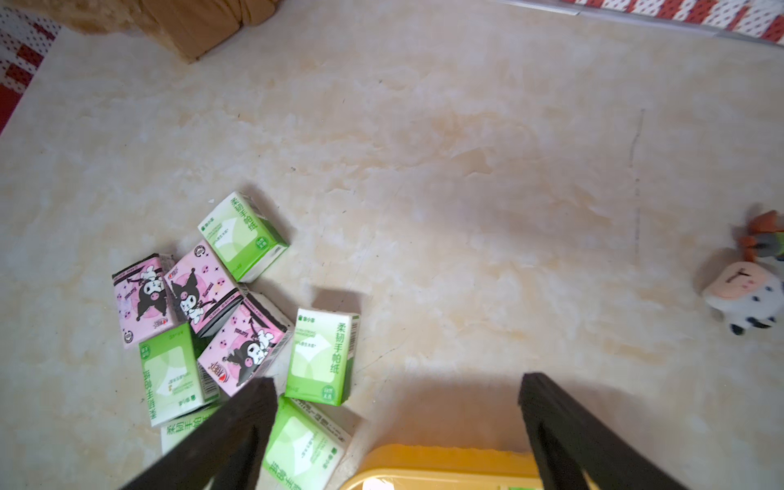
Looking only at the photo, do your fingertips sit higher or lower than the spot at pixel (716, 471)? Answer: higher
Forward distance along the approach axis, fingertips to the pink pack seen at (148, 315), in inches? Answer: 6
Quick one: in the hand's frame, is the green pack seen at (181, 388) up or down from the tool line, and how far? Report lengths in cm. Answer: down 14
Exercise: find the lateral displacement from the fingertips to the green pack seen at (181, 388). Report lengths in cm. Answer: left 20
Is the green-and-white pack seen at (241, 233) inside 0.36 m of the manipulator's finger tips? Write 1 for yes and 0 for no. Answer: 1
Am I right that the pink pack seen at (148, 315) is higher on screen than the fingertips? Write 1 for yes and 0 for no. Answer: 1
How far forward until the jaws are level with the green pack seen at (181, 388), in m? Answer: 0.11
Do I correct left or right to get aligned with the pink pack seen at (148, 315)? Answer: left
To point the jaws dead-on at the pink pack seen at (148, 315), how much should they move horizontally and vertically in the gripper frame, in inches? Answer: left 10, down 4
